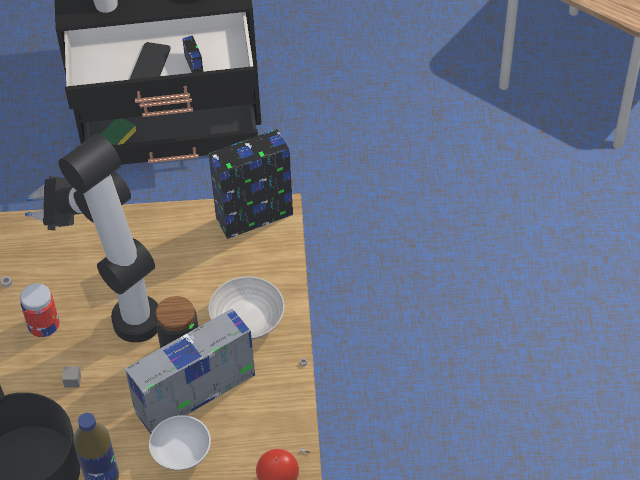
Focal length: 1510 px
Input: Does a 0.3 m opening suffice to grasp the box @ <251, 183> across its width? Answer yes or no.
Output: yes
